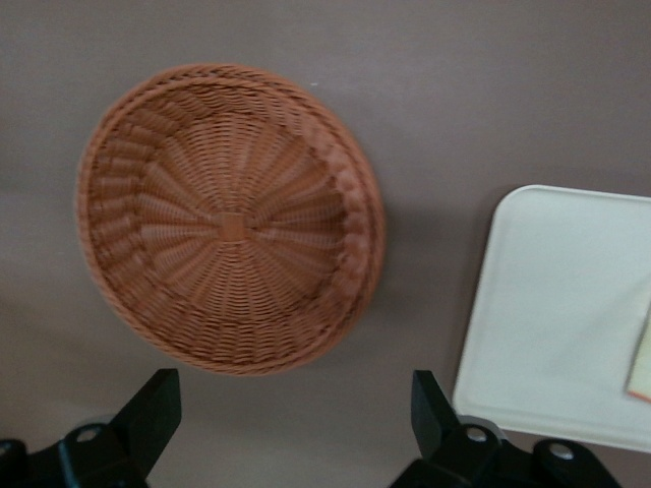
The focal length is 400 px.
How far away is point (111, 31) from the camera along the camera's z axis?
0.38 m

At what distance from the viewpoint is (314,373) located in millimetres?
453

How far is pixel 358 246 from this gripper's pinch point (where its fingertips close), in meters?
0.21

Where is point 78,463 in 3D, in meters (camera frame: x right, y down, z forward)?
(-0.059, 0.051, 0.093)

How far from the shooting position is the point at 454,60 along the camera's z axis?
349 millimetres

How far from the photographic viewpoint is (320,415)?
1.535ft

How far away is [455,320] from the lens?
415mm

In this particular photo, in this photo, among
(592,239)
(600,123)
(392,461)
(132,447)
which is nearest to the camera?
(132,447)

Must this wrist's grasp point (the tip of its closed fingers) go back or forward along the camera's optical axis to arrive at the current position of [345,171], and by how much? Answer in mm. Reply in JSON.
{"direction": "forward", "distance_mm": 181}

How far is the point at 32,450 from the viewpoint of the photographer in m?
0.54

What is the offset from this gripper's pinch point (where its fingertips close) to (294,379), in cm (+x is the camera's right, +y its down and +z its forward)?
(-2.7, 9.9, 29.5)

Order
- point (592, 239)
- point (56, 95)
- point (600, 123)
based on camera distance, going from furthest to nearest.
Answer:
point (56, 95) > point (592, 239) > point (600, 123)

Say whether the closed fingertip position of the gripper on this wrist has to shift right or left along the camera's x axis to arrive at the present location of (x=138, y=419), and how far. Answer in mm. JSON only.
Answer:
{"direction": "left", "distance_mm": 44}

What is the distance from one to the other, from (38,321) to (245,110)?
0.37 metres

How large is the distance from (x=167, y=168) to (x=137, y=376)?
0.27 m

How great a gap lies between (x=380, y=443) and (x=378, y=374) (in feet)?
0.31

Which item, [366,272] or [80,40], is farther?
[80,40]

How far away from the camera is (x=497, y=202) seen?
37.7 centimetres

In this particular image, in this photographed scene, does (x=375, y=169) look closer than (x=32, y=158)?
Yes

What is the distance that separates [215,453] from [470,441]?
49.1cm

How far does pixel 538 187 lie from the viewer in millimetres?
366

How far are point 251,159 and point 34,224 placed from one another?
0.27m

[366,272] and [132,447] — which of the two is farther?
[366,272]

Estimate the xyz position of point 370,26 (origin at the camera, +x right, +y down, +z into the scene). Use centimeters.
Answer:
(3.8, -19.8, 35.0)

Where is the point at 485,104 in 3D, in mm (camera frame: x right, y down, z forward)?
(143, -132, 356)

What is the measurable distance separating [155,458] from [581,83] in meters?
0.41

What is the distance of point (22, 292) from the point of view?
47.1cm
